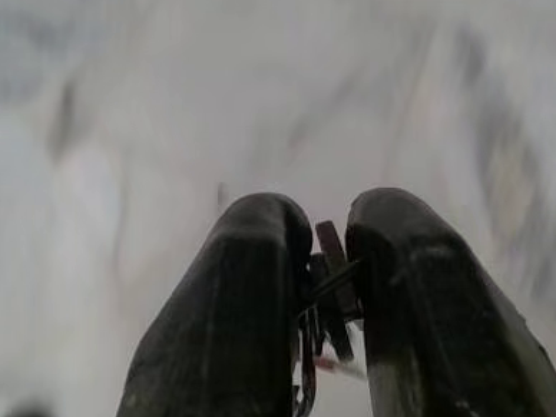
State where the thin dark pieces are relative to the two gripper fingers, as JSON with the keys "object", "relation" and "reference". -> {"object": "thin dark pieces", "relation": "between", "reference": "the two gripper fingers"}
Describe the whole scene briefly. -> Two dark gripper fingers reach in from the bottom of the view, with some thin dark pieces between them. Behind them is a pale, whitish surface with blurry grey and brownish streaks.
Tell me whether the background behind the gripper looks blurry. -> Yes, the background is blurry.
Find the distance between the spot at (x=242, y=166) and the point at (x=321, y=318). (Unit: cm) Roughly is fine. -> About 66cm apart.
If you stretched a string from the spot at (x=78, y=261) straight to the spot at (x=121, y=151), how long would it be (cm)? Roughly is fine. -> They're about 15cm apart.
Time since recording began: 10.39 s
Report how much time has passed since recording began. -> 10.39 s
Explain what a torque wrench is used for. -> A torque wrench is used to tighten a bolt or nut to a specific torque.
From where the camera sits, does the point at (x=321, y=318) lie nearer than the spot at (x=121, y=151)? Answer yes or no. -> Yes
